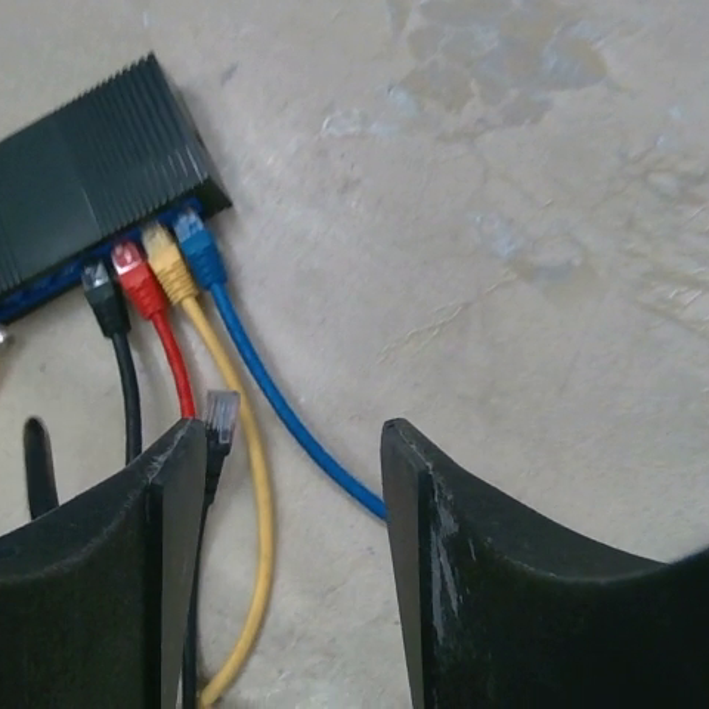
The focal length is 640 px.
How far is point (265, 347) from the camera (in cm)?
26.4
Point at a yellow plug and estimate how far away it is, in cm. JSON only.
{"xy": [169, 265], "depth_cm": 25.8}
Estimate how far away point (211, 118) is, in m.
0.286
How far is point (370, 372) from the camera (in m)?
0.254
